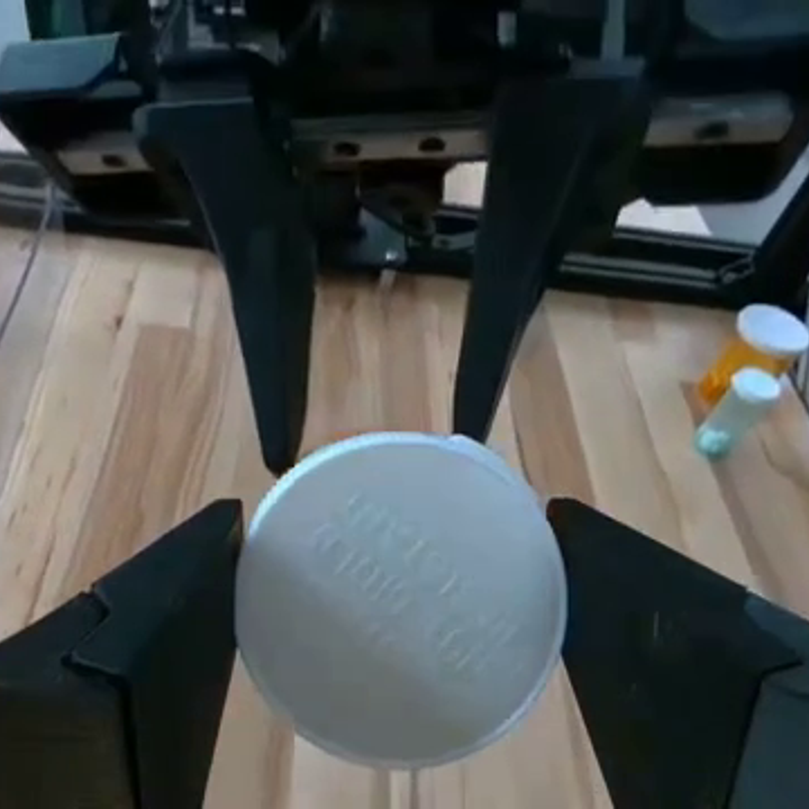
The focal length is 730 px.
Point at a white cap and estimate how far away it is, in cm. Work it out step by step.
Pixel: (403, 569)
Endpoints: (237, 601), (565, 601)
Apparent span = 565 - 237 = 328 px
Physical span ≈ 4.2 cm
Depth = focal length × physical span / apparent span = 730 × 4.2 / 328 = 9.3 cm
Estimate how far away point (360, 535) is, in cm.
9.3
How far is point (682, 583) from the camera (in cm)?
7.7
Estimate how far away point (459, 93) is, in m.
0.165
